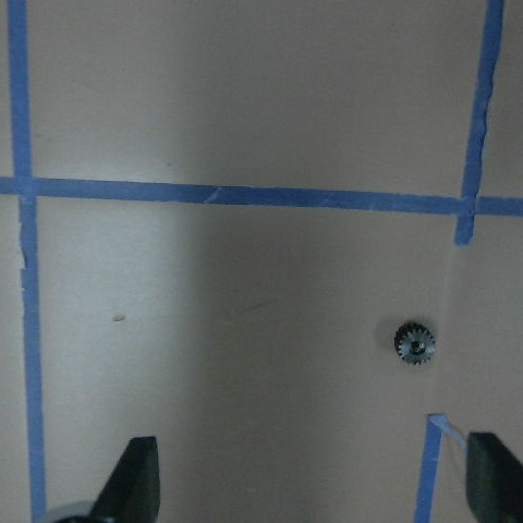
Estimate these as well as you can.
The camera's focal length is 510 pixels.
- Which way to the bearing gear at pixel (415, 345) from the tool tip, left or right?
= right
